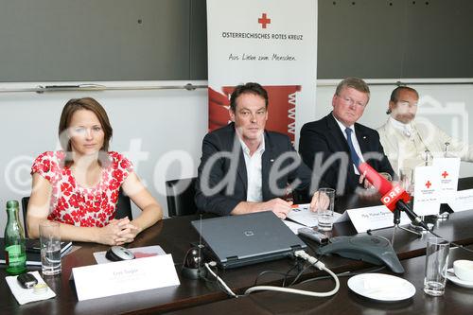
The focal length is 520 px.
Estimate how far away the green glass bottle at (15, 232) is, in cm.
163.0
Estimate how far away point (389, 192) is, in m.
1.941
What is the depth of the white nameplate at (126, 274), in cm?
147.5
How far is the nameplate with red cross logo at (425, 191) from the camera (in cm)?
209.2
